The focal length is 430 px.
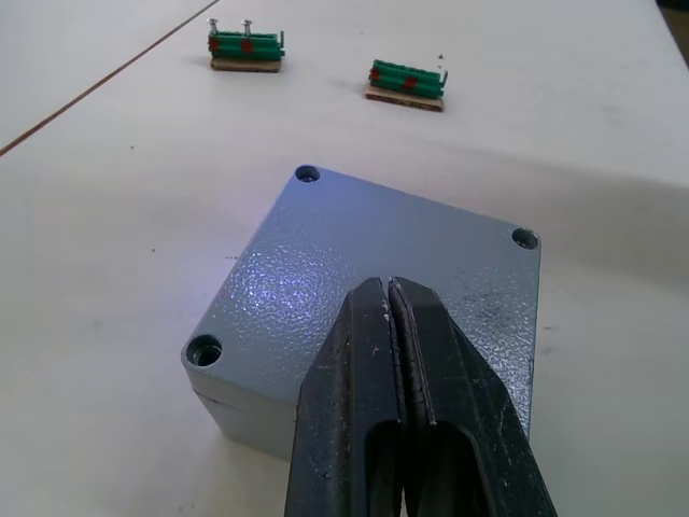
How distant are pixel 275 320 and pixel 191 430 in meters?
0.061

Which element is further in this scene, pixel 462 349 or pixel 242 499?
pixel 242 499

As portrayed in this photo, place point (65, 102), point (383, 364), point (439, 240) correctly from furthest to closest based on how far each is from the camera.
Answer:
1. point (65, 102)
2. point (439, 240)
3. point (383, 364)

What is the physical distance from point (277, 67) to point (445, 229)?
207mm

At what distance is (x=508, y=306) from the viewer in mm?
107

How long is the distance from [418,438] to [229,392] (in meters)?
0.054

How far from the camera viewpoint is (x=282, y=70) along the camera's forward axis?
0.932 feet

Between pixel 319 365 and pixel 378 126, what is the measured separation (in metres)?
0.213

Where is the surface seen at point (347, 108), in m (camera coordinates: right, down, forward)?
(0.002, -0.094, 0.265)

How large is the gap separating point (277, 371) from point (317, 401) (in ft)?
0.118

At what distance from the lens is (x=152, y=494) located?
124 mm

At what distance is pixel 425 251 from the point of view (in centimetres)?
12.2

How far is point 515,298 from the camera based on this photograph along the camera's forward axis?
4.27 inches

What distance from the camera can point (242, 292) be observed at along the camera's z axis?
10.8 cm

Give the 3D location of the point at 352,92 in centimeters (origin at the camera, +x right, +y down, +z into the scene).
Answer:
(0.6, -10.9, 27.7)

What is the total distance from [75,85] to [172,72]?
0.183ft

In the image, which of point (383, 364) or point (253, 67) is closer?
point (383, 364)

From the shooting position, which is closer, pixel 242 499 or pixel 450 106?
pixel 242 499

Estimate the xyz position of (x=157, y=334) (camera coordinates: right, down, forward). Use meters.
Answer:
(-0.069, 0.028, 0.157)

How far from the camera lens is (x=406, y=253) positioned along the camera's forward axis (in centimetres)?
12.1

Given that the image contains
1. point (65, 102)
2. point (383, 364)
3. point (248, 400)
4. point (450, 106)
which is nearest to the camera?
point (383, 364)

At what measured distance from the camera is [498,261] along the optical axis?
4.57 inches

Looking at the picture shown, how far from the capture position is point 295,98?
265mm
